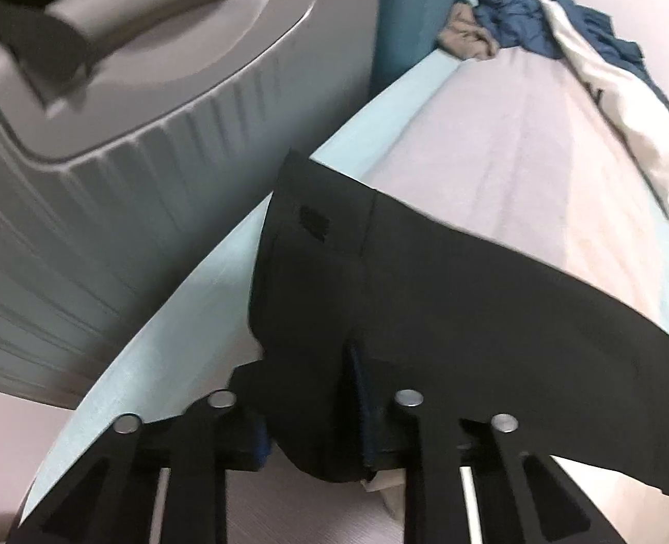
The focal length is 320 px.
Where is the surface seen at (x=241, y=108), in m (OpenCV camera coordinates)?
(-0.056, -0.100, 0.168)

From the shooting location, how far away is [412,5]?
0.256m

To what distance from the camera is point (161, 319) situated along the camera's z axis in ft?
0.517

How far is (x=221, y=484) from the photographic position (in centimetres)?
5.3

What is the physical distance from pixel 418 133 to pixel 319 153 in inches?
3.28

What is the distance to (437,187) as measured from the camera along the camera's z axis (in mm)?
207

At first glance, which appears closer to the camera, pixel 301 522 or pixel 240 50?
pixel 301 522

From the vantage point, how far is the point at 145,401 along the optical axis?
13.4 centimetres

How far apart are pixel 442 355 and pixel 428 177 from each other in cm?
12.6

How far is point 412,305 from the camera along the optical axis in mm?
158

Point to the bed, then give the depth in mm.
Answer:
(512, 132), 249 mm

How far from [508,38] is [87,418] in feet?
2.149

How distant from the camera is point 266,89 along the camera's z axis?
0.174 metres

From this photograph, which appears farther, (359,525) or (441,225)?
(441,225)

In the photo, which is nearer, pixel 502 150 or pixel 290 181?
pixel 290 181

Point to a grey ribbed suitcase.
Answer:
[110, 174]

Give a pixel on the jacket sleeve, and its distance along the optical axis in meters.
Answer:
[317, 256], 0.162 meters

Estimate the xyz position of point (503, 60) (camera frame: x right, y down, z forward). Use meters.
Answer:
(0.253, -0.304, 0.334)

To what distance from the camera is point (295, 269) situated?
0.522 feet

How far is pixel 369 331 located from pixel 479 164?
0.167 m
